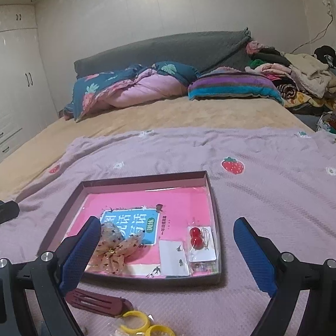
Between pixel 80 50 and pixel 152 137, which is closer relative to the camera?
pixel 152 137

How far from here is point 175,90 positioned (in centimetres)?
121.6

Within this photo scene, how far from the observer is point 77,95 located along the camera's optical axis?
3.975ft

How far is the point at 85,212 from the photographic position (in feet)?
1.203

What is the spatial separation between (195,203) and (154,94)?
1.065 metres

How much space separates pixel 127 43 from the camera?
5.901ft

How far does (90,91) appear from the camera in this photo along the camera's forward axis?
1165mm

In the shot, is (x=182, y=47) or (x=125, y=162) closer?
(x=125, y=162)

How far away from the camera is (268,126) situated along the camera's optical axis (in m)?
0.592

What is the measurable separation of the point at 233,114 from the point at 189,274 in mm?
728

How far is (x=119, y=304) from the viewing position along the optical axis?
0.176 m

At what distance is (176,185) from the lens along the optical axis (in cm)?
39.0

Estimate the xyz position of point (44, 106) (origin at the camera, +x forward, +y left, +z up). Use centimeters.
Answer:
(220.6, 191.6, 97.0)

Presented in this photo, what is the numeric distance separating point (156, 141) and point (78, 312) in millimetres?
531

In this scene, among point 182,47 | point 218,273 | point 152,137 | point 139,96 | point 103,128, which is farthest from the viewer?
point 182,47

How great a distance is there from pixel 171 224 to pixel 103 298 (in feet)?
0.567

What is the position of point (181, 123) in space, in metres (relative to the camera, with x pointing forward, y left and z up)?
(0.760, -0.058, 0.194)
